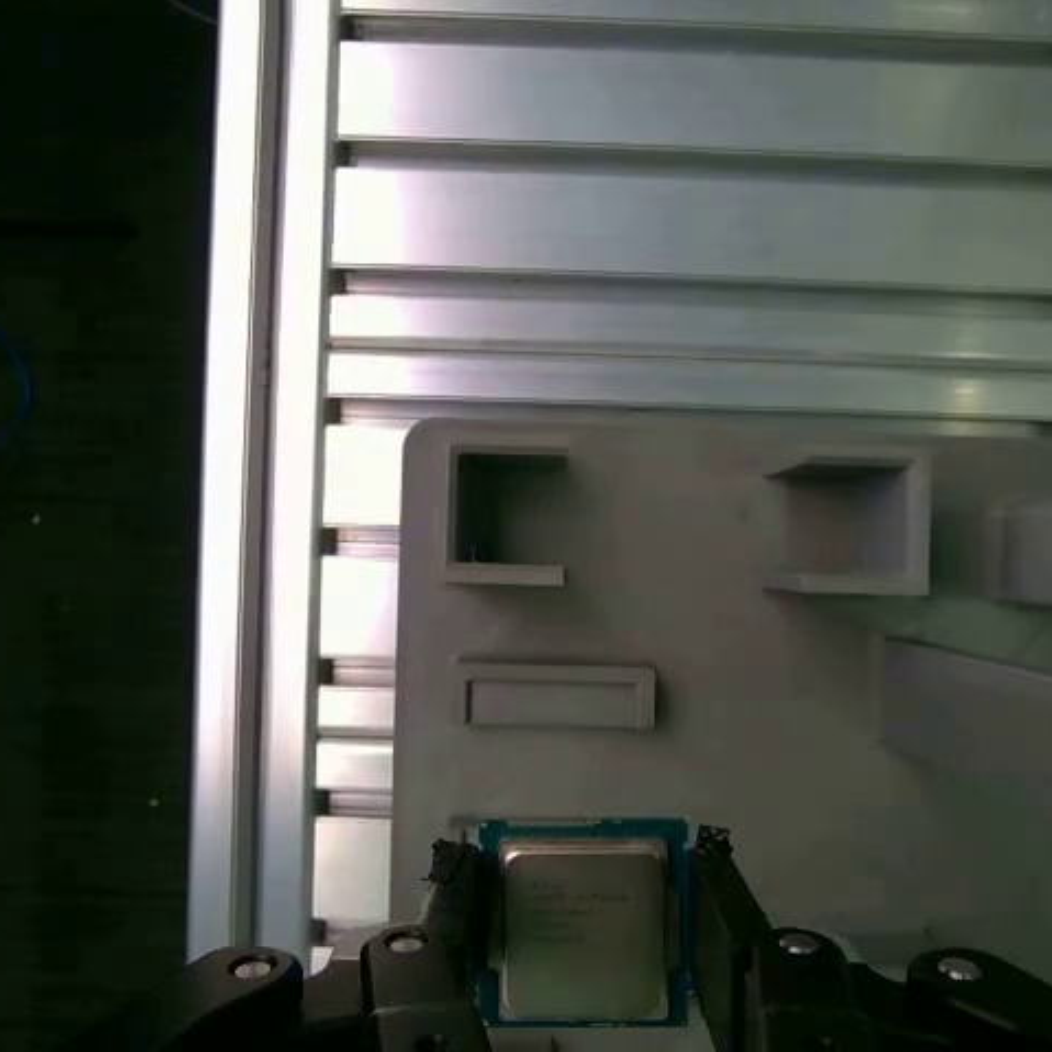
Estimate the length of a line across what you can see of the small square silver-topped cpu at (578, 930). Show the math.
Physical size ≈ 2.7 cm
Endpoints: (504, 930), (664, 930)
Size in the image = 664 - 504 = 160 px
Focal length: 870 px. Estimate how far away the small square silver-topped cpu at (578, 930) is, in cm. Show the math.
Depth = focal length * physical size / size in the image = 870 * 2.7 / 160 = 14.7 cm
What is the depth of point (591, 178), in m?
0.270
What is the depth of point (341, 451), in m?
0.268
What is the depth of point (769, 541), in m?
0.261
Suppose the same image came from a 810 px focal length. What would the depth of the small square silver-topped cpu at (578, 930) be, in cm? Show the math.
Depth = focal length * physical size / size in the image = 810 * 2.7 / 160 = 13.7 cm
